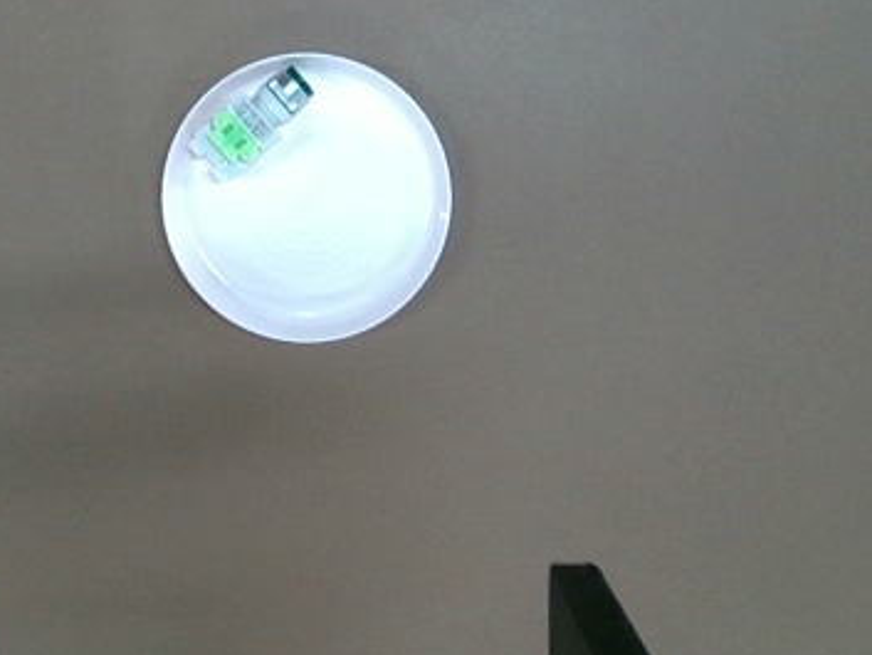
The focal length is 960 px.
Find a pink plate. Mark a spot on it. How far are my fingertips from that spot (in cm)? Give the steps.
Where the fingertips would meet: at (268, 584), depth ≈ 16.4 cm
Pink plate: at (364, 268), depth ≈ 62.7 cm
Forward = object depth - fingertip depth = 62.7 - 16.4 = 46.3 cm
Right of the fingertips ≈ 3.2 cm
Down from the fingertips ≈ -3.9 cm
Straight-line distance = sqrt(forward^2 + right^2 + down^2) = sqrt(46.3^2 + 3.2^2 + (-3.9)^2) = 46.6 cm
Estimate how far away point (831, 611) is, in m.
0.65
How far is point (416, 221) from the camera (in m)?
0.62
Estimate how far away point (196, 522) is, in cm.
65.2
